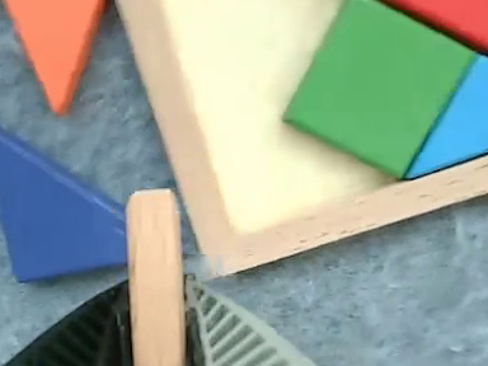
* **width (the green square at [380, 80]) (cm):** 3
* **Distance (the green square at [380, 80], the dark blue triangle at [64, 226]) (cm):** 9
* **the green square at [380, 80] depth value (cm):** 15
